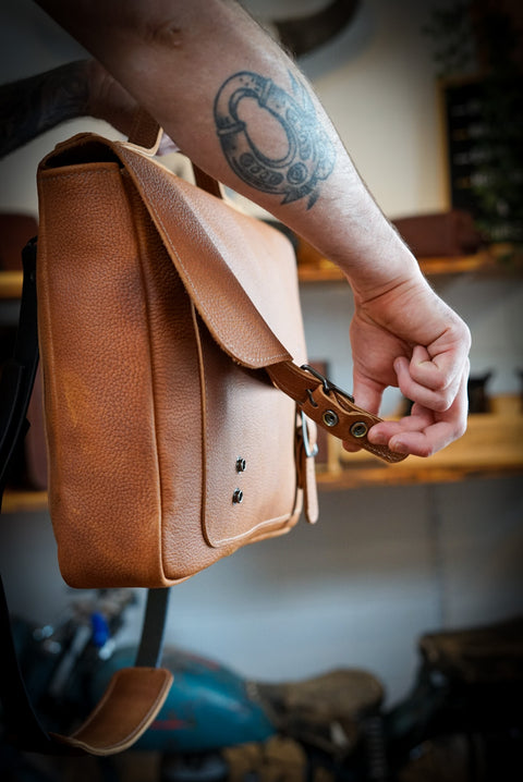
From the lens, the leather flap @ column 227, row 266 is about 66.2 centimetres away.
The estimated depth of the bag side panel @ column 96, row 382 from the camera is 61.3 centimetres.
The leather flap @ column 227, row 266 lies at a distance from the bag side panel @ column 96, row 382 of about 12.6 centimetres.
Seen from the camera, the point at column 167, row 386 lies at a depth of 61.3 centimetres.
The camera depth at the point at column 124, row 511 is 61.5 centimetres.
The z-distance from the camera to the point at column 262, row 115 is 55.9 centimetres.
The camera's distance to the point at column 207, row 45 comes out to 53.3 centimetres.
